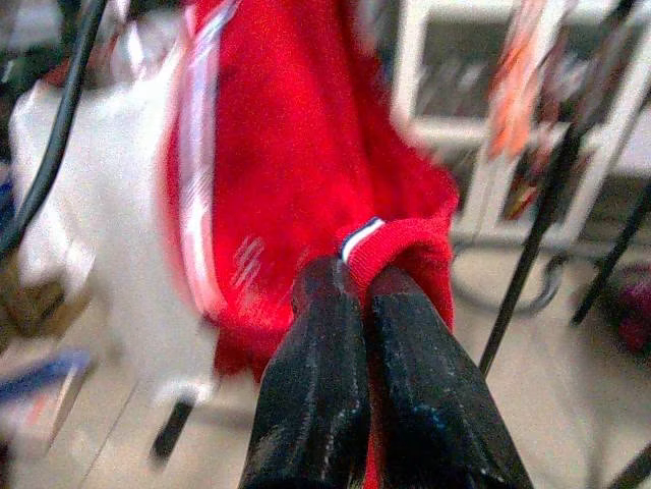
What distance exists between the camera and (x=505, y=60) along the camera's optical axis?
1.105 meters

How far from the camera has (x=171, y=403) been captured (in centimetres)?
98.9

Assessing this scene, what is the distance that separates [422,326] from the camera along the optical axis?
6.7 centimetres

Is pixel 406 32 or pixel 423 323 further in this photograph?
pixel 406 32

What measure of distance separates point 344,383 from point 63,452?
1.127m

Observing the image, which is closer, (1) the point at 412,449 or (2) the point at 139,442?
(1) the point at 412,449

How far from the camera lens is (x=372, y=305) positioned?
7.6 centimetres

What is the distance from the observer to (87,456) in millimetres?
903

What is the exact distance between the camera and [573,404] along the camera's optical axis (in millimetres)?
936

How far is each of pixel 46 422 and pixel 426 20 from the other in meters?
1.361

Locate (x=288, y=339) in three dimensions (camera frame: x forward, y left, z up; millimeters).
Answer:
(66, 5, -16)

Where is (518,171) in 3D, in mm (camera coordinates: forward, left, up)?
(1231, -588, 199)

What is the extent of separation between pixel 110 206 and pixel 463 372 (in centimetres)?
72.0

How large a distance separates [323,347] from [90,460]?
3.546 feet

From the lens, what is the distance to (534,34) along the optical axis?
104.9 centimetres

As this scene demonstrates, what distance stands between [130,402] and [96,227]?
52.0 cm

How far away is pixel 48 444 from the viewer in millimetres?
927

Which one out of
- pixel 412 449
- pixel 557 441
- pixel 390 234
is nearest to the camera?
pixel 412 449

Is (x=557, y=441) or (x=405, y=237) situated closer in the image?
(x=405, y=237)

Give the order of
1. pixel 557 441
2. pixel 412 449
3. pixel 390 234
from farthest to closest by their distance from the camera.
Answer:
pixel 557 441, pixel 390 234, pixel 412 449

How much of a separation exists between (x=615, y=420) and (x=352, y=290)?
1124 mm

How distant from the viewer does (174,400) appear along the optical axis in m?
0.994

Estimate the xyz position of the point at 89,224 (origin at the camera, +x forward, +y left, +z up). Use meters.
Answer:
(0.691, 0.391, 0.022)
